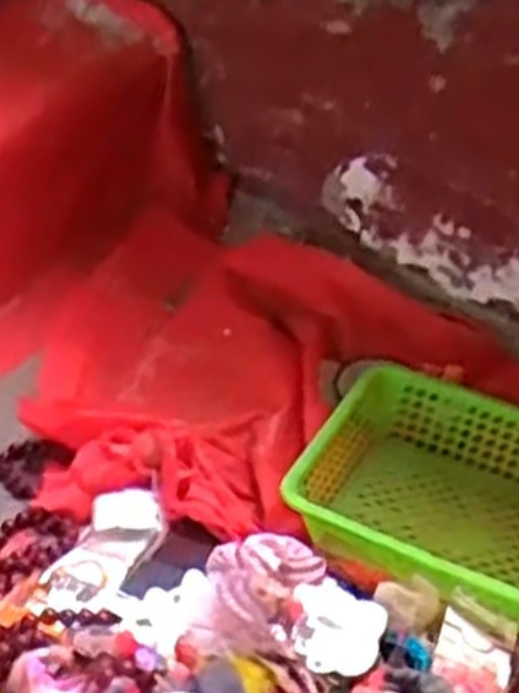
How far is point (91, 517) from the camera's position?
1.045 meters

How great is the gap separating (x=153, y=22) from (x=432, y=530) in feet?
2.571

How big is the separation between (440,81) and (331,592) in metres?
0.622

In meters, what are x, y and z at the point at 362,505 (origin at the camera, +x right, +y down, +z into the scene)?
(0.101, 0.156, 1.071)

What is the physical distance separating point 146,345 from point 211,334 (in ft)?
0.263

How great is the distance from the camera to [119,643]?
2.714 ft

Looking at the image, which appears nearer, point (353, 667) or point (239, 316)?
point (353, 667)

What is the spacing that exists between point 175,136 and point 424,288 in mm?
356

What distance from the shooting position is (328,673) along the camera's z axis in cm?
81.9

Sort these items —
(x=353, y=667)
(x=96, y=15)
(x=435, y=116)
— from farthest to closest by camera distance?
1. (x=96, y=15)
2. (x=435, y=116)
3. (x=353, y=667)

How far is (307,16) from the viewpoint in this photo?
1.315 metres

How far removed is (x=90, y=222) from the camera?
1360mm

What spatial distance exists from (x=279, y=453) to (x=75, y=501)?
0.206 metres

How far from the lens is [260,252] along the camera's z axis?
4.449 ft

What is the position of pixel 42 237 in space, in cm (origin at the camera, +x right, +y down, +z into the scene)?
(-25.5, -12.4, 134.1)

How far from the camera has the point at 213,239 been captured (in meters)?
1.387

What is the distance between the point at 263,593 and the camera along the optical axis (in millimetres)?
808

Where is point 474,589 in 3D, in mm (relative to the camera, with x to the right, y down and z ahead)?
(183, 206, 911)

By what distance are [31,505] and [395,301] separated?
495mm

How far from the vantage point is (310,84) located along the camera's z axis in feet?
4.559

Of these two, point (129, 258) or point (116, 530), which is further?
point (129, 258)

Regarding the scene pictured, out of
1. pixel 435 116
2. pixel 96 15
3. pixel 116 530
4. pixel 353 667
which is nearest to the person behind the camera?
pixel 353 667

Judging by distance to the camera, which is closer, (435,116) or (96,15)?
(435,116)
